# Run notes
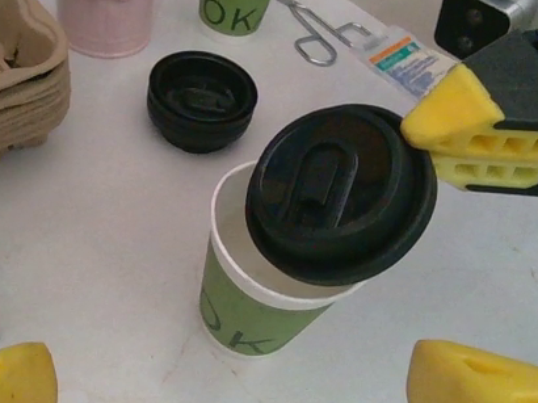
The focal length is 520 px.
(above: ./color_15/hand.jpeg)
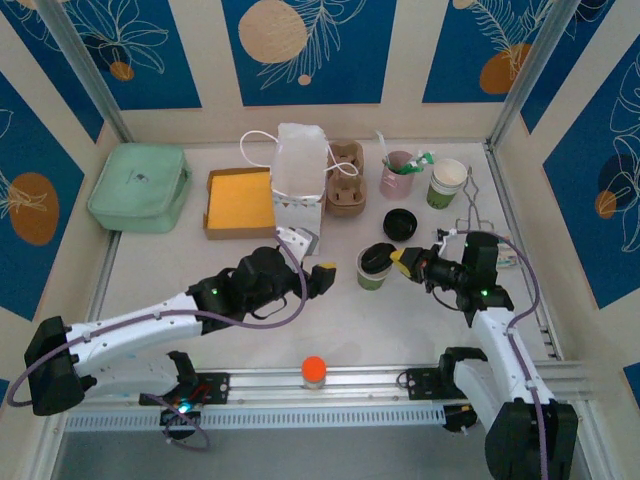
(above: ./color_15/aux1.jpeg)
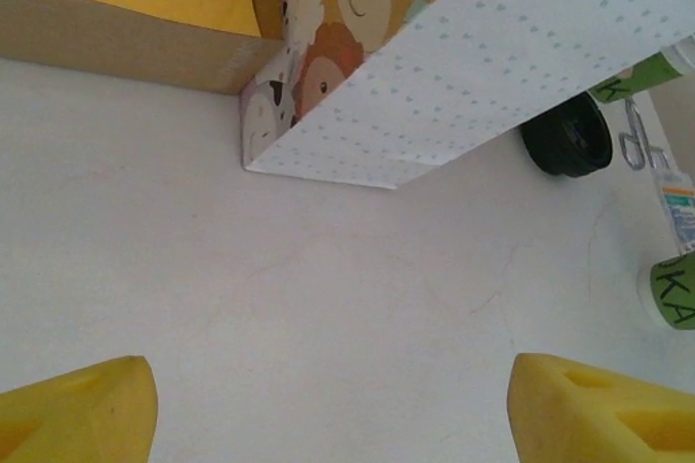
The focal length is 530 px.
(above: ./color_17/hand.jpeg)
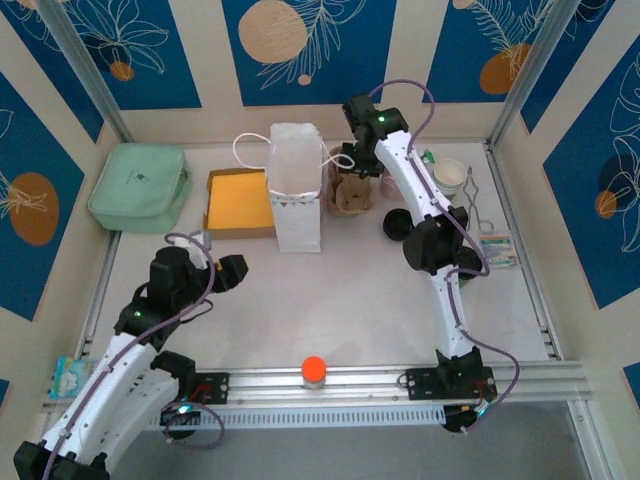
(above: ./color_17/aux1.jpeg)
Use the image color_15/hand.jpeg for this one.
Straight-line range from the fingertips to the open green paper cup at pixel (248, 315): 0.175 m.
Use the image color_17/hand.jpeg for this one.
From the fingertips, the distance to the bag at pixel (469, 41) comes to 0.158 m.
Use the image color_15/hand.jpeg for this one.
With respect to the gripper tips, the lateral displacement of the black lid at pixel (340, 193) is 0.047 m to the right.
